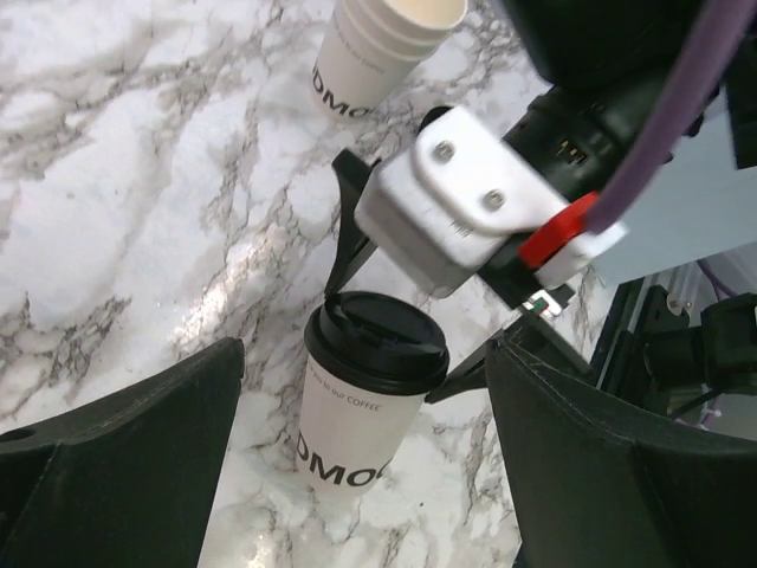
**Set the gripper width for the black lid at (371,340): how wide is it?**
0.085 metres

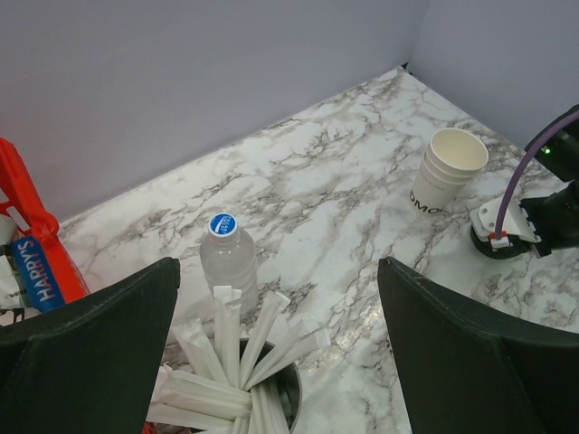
**Set the gripper width for the top cup at (455,149): how wide is it?**
0.086 metres

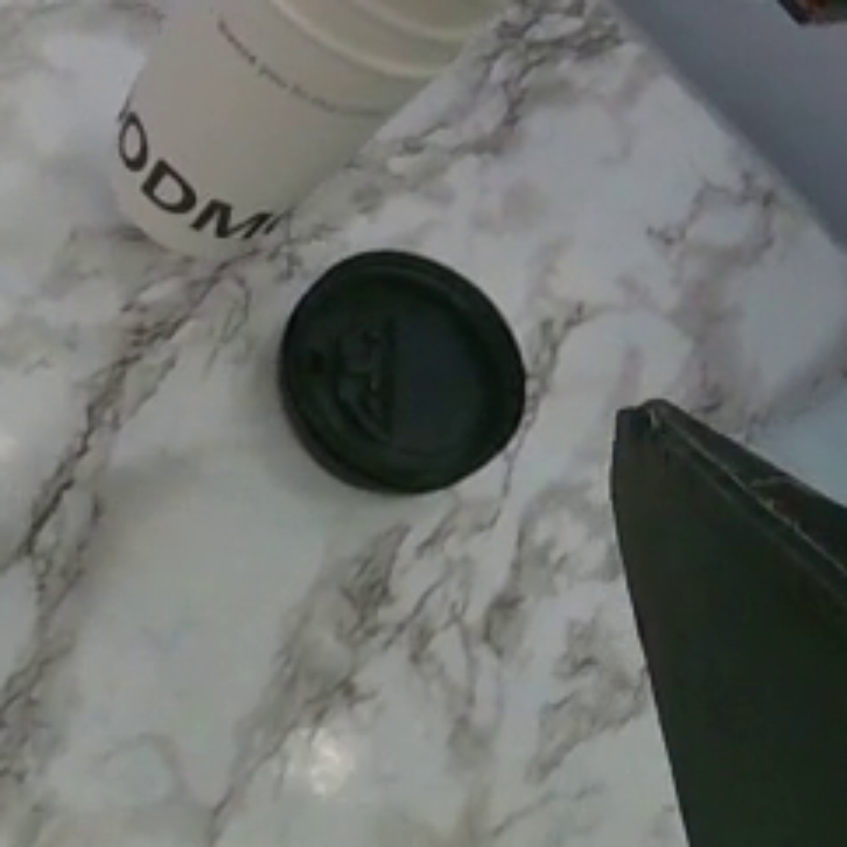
**Set the gripper width for the round black plastic lid at (397,362): how wide is it?**
0.094 metres

